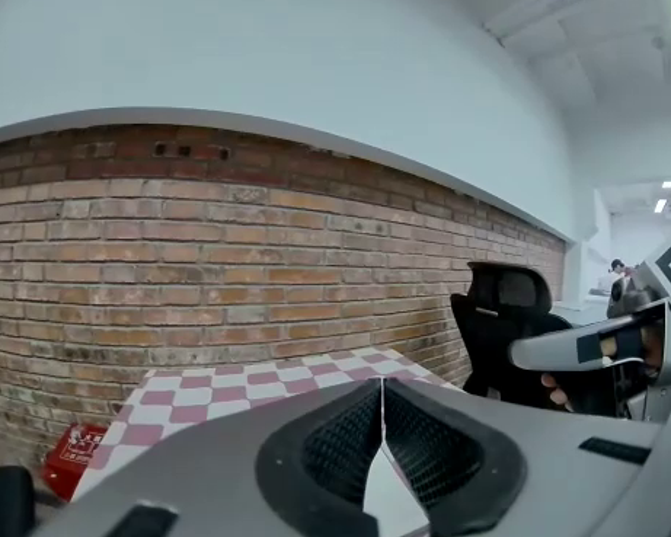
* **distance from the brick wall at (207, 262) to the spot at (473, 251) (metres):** 1.140
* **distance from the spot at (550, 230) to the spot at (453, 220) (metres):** 1.266
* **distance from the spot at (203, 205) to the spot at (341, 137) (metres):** 0.434
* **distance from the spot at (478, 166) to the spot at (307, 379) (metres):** 1.067
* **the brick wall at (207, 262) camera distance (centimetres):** 60.2
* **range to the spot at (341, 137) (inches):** 22.9
